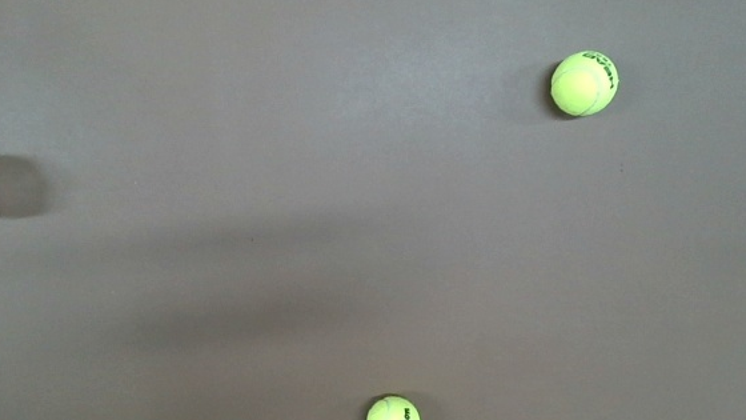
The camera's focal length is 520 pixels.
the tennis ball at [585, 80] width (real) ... 0.06 meters.
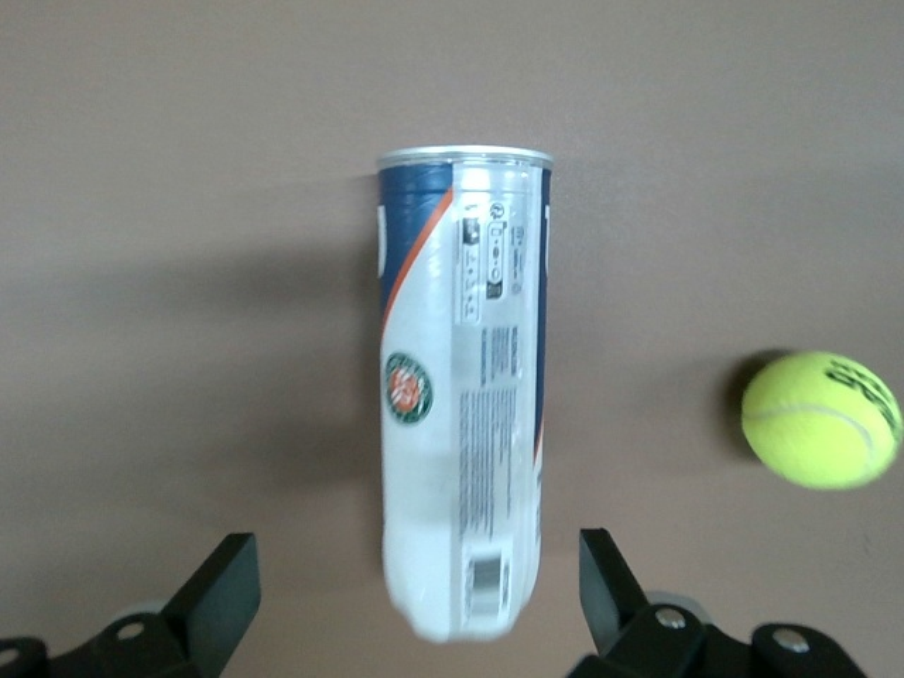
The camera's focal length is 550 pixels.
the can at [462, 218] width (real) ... 0.07 meters.
